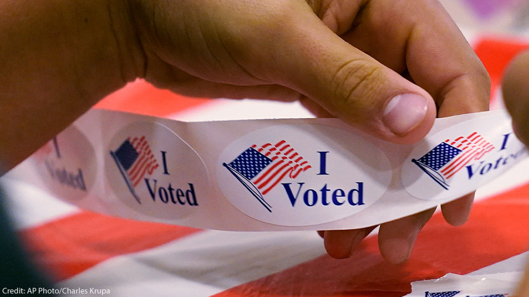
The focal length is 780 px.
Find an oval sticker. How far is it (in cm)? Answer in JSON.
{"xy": [301, 174], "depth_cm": 22.4}
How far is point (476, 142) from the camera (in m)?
0.23
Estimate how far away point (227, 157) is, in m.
0.23
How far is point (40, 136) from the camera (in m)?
0.26
